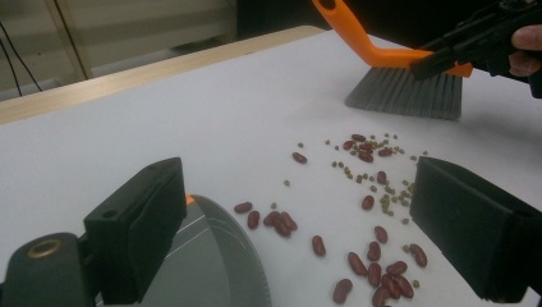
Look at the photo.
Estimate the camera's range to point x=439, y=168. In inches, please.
~3.2 inches

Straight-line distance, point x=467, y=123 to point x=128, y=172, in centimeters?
~39.7 centimeters

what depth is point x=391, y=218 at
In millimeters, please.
~230 millimeters

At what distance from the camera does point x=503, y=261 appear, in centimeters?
~6.5 centimeters

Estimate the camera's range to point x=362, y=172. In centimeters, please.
~27.0 centimeters

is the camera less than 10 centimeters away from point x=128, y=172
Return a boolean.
False

